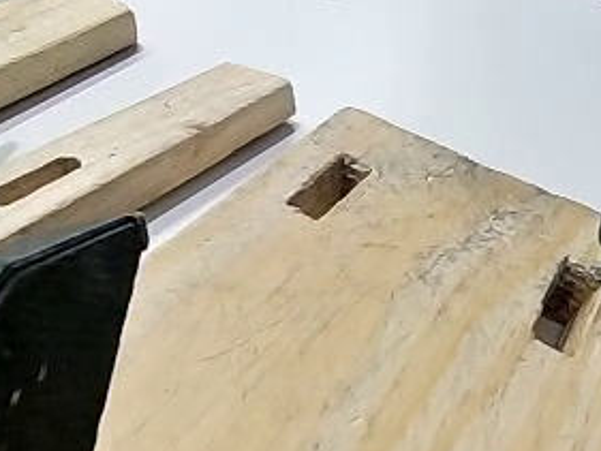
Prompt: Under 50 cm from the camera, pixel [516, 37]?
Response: Yes

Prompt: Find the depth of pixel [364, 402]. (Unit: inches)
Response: The camera is 6.4 in from pixel [364, 402].

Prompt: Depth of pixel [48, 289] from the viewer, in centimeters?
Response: The camera is 7.8 cm from pixel [48, 289].

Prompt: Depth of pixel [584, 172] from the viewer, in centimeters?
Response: Around 27.8 cm.

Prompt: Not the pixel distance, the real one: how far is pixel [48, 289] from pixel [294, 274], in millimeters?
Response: roughly 118 mm

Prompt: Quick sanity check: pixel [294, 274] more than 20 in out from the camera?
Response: No

